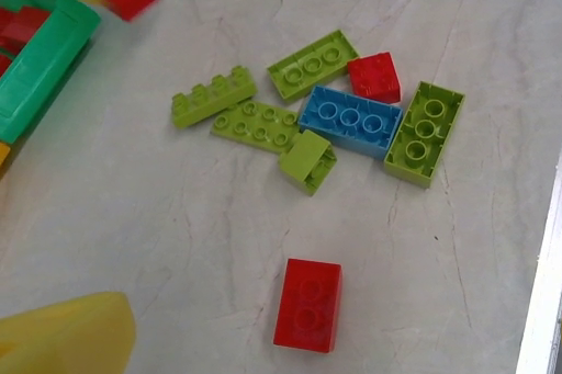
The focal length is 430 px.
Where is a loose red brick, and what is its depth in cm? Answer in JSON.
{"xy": [308, 304], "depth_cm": 24.4}
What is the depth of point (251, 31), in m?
0.353
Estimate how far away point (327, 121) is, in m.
0.289
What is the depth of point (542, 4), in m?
0.327
